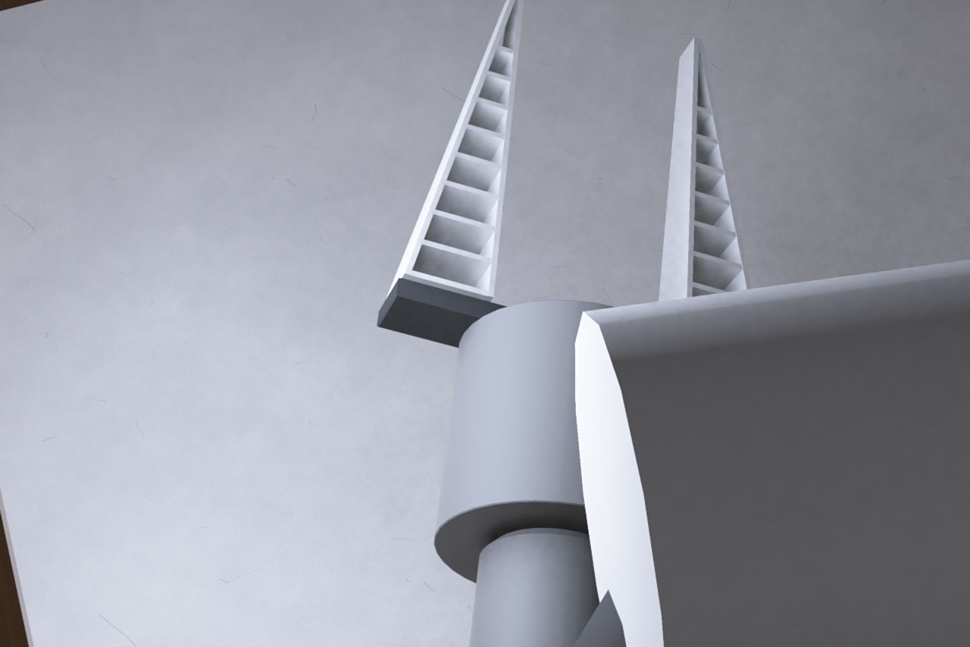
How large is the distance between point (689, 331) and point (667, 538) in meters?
0.04

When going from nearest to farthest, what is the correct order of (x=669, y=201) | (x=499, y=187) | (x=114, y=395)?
1. (x=499, y=187)
2. (x=669, y=201)
3. (x=114, y=395)

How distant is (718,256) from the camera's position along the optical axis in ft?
1.80

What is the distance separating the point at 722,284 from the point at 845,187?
0.22m

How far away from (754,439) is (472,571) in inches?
8.18

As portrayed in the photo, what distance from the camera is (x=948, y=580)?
0.30 m

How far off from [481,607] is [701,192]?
6.55 inches

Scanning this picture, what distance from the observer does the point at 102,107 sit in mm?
770

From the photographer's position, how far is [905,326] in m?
0.31

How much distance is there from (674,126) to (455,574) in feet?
0.62

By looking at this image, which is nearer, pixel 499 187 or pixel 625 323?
pixel 625 323

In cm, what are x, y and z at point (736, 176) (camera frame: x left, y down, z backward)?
(-10.5, -6.2, -74.8)

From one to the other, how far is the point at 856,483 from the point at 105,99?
54.1 centimetres

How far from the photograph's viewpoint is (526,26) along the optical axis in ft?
2.60

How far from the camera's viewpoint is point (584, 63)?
0.78m

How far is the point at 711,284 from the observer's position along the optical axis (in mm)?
543

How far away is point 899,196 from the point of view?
742mm

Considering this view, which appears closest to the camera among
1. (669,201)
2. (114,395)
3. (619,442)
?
(619,442)

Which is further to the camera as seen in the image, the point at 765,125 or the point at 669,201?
the point at 765,125

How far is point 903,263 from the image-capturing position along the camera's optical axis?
28.52 inches

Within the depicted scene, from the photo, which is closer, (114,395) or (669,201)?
(669,201)

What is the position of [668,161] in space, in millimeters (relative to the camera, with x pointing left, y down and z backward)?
(-77, -68, -752)

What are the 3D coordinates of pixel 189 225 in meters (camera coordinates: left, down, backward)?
(0.122, -0.041, -0.738)
